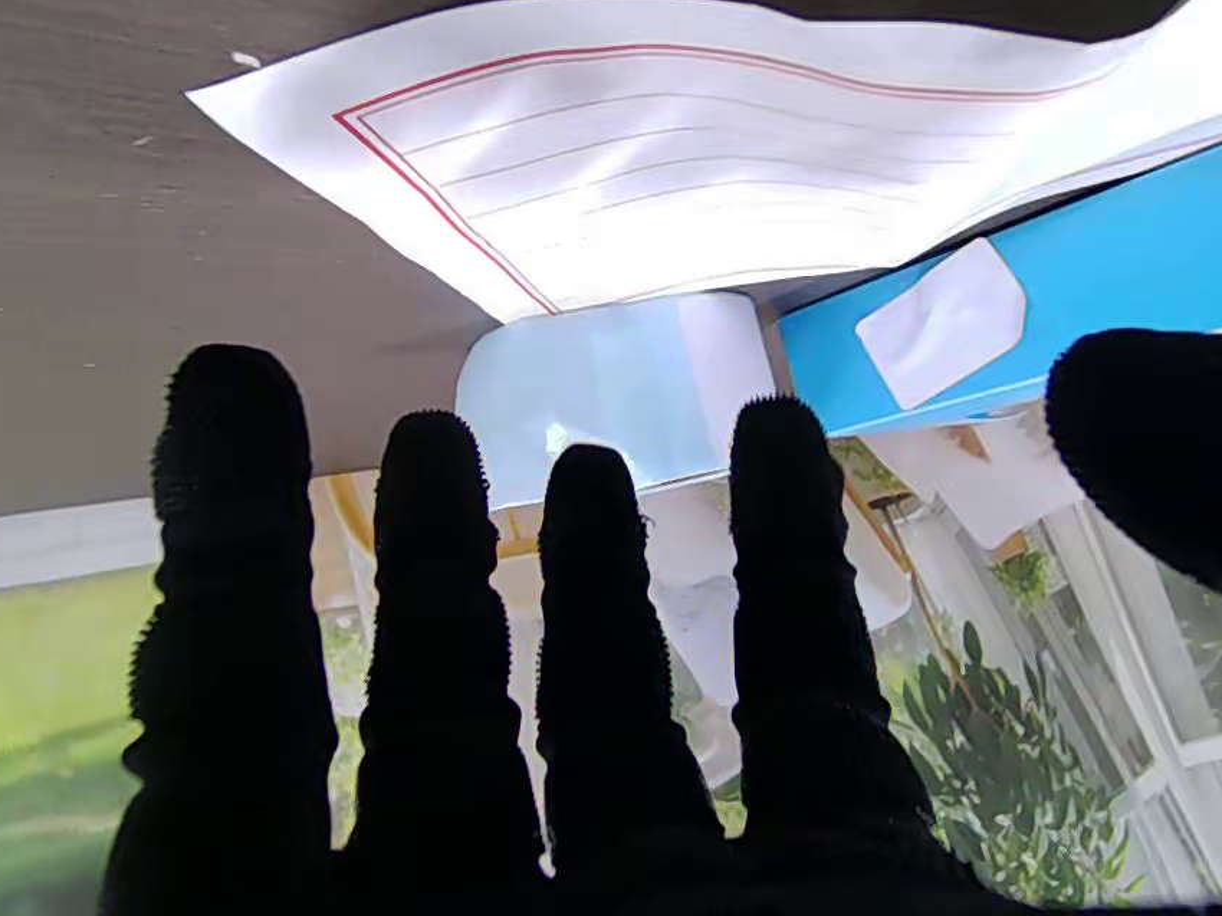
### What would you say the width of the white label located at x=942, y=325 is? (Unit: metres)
About 0.041 meters

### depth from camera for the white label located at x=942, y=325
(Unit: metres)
About 0.297 meters

